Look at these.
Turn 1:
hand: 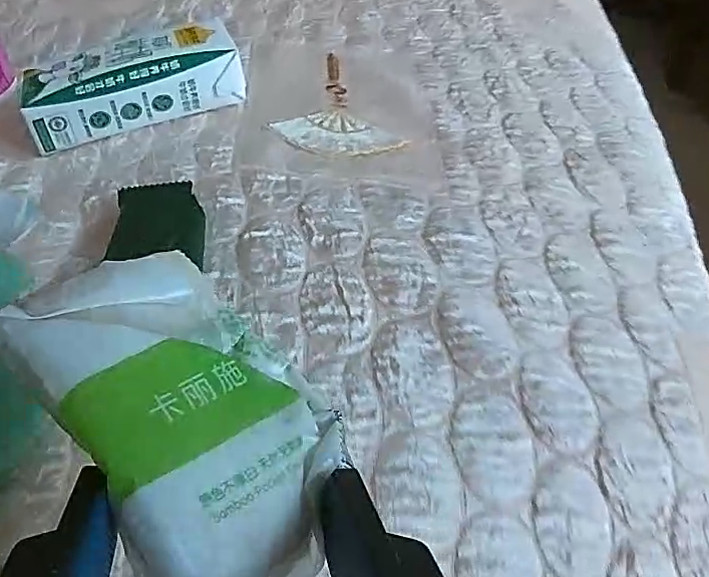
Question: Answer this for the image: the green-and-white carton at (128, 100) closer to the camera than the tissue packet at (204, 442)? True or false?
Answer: false

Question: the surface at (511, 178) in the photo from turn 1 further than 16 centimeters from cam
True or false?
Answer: true

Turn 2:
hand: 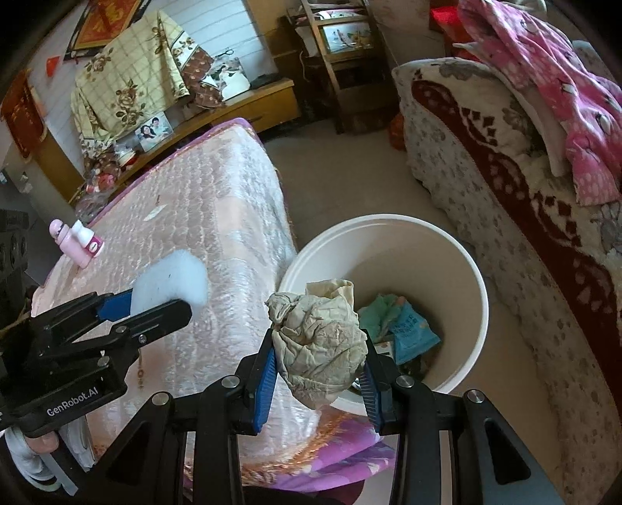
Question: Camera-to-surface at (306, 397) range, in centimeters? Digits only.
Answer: 9.1

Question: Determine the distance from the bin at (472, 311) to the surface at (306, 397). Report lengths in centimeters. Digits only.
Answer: 25.7

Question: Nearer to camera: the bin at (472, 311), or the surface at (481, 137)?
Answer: bin at (472, 311)

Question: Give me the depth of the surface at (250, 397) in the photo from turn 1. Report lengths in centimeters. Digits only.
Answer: 11.2

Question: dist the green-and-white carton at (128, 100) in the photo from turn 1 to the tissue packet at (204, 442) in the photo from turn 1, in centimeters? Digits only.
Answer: 25.0

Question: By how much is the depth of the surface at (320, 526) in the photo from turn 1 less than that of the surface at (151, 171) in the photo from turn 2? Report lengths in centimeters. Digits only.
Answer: 51.9

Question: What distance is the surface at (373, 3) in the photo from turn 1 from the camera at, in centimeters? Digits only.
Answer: 42.3

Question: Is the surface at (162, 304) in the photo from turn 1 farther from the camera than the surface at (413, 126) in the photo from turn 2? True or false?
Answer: false

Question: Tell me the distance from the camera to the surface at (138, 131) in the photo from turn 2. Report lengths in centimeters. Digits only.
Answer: 108.6

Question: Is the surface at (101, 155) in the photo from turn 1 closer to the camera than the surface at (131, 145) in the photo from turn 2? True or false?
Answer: true

